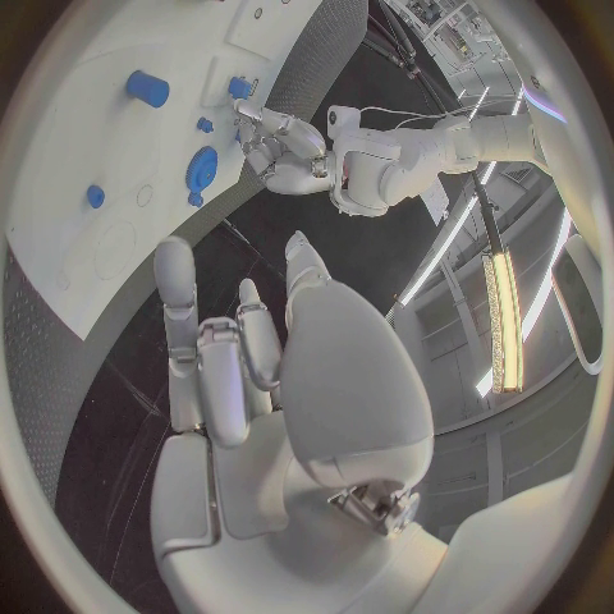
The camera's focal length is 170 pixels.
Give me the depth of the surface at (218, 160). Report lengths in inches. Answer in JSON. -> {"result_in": 9.5}
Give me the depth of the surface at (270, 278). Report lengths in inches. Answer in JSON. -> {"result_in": 41.1}
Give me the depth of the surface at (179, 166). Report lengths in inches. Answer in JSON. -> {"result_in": 6.6}
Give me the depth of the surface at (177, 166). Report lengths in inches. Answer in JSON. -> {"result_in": 6.4}
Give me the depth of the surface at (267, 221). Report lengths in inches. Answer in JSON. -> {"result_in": 39.6}
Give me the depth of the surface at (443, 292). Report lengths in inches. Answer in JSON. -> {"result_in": 89.0}
